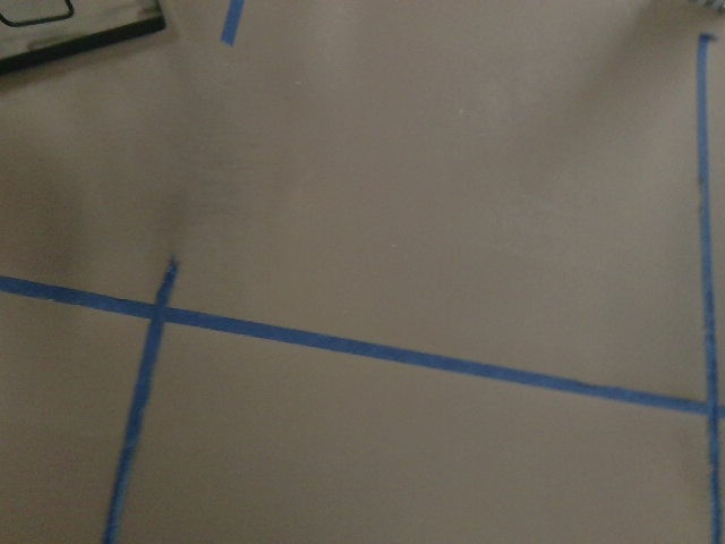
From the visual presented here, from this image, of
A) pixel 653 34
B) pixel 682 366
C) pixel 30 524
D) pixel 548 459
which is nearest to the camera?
pixel 30 524

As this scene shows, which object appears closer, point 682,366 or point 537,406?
point 537,406

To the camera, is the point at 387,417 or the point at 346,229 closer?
the point at 387,417

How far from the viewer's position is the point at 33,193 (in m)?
0.346

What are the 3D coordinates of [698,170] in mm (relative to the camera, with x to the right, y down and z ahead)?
(280, -87, 438)

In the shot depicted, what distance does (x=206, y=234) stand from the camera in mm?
359

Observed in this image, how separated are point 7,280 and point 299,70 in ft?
0.806

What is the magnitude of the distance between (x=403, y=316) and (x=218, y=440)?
5.76 inches

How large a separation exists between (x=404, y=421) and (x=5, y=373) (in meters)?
0.252

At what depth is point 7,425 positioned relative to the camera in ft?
1.033

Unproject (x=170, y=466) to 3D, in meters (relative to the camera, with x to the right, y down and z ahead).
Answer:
(-0.119, 0.118, 0.325)

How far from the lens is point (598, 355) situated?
0.387m

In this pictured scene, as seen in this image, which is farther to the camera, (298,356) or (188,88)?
(188,88)

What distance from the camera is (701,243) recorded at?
42.3 cm

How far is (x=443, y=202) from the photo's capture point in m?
0.394

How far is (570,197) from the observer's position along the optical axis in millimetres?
412

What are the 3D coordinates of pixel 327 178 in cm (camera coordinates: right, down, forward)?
(-2.5, -7.0, 38.3)

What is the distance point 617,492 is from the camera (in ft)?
1.203

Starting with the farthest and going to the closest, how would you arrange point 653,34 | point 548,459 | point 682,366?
point 653,34, point 682,366, point 548,459

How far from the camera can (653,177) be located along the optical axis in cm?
42.9

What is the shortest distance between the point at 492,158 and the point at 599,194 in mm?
92

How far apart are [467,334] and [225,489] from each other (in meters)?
0.189

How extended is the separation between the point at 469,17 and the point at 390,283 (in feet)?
0.778
